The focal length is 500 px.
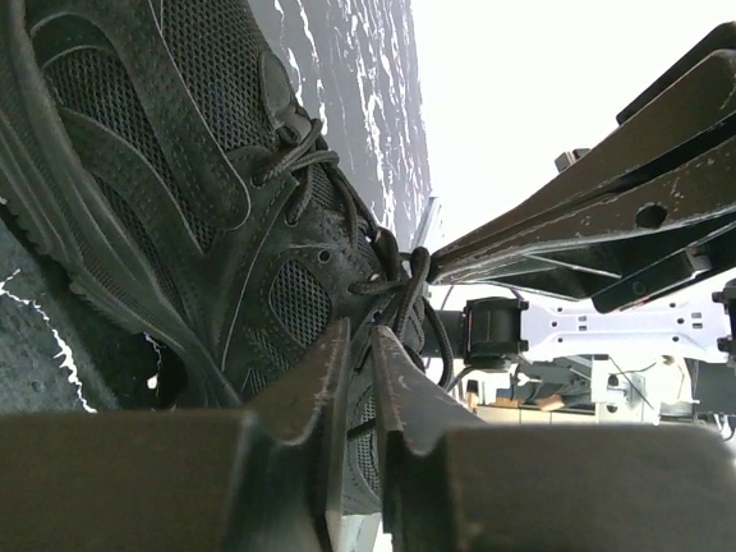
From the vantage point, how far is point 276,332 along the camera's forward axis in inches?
6.44

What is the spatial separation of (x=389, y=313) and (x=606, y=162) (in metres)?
0.095

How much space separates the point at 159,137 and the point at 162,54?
0.069 ft

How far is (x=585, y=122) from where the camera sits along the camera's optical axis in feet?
2.449

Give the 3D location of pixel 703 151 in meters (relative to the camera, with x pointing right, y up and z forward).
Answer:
(0.109, 0.041, 0.160)

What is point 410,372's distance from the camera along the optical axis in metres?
0.103

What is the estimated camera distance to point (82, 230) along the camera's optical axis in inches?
5.81

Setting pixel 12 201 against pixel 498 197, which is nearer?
pixel 12 201

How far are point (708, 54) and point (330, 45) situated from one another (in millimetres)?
291

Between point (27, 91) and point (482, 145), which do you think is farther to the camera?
point (482, 145)

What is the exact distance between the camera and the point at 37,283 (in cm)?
15.8

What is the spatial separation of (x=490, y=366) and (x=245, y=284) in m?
0.482

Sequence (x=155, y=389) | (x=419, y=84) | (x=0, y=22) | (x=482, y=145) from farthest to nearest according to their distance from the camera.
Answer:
(x=482, y=145)
(x=419, y=84)
(x=155, y=389)
(x=0, y=22)

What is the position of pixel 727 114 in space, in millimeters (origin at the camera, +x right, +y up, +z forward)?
(112, 50, 153)

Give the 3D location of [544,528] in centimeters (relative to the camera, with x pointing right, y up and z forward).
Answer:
(1.1, -1.6, 3.1)

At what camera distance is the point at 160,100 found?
131 millimetres

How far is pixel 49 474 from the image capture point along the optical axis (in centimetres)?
3.2

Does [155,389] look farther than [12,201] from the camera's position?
Yes

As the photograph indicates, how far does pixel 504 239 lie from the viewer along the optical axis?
0.617ft

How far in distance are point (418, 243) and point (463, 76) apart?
26.9 centimetres

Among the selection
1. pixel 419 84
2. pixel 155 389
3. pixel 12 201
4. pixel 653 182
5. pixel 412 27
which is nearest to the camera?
pixel 12 201

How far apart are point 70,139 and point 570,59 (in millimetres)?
732

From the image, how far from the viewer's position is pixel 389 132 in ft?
1.826
